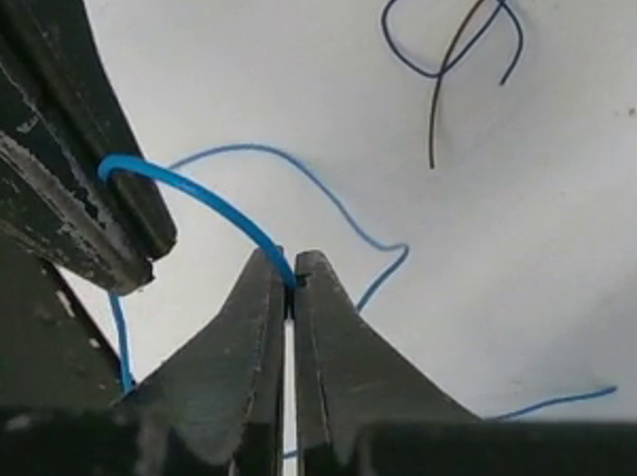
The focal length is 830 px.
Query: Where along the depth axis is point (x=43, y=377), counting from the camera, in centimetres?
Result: 39.6 cm.
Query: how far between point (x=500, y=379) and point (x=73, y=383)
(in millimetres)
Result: 196 mm.
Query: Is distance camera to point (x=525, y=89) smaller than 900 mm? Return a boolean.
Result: True
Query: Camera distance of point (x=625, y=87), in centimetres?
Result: 35.7 cm.
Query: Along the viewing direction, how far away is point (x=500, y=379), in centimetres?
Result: 35.3 cm.
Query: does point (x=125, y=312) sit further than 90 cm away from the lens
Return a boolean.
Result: False
